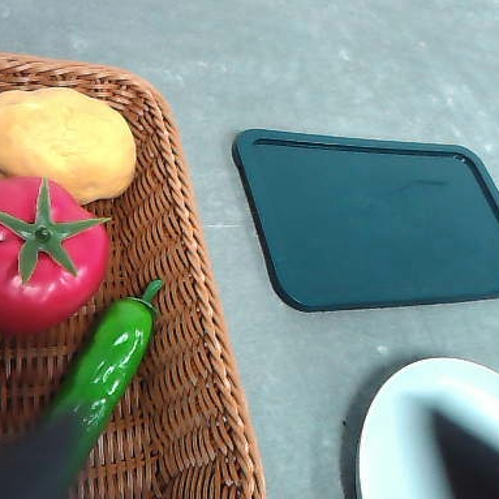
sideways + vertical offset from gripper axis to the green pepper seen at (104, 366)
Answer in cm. Go 7.6 centimeters to the left and 7.9 centimeters down.
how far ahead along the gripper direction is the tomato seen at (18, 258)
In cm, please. Still 15.0 centimeters.
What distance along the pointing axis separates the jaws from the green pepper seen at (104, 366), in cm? The green pepper seen at (104, 366): 15.7 centimeters.
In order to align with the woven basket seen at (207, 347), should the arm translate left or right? Left, I think.
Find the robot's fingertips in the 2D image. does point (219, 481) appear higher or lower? Point (219, 481) is lower in the 2D image.
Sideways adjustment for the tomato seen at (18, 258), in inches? Estimate: 4.3 inches to the left.
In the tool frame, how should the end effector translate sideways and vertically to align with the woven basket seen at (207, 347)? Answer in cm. Aligning the claw with the woven basket seen at (207, 347) in the gripper's frame takes 2.5 centimeters to the left and 7.3 centimeters down.
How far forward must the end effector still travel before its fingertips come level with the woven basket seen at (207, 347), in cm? About 16.7 centimeters along the axis.
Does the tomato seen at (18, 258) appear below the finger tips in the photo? No.
